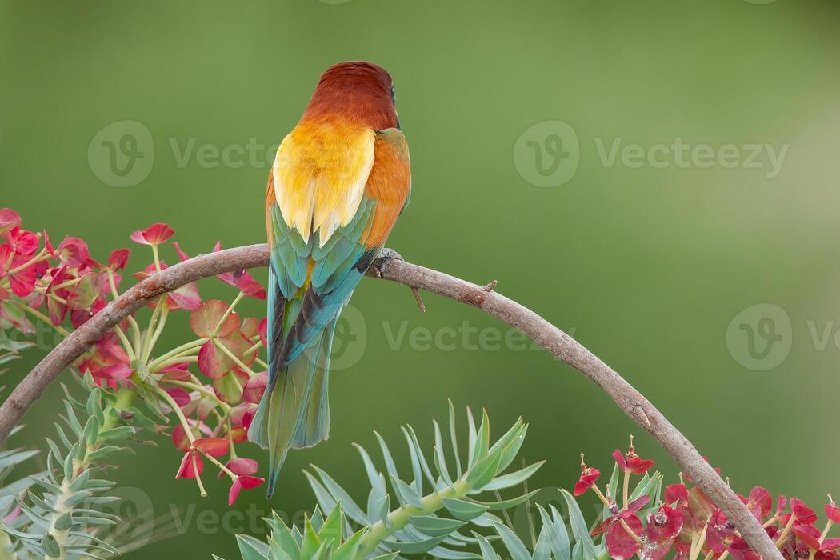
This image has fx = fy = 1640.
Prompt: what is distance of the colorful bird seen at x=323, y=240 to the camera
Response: 80.0 centimetres.

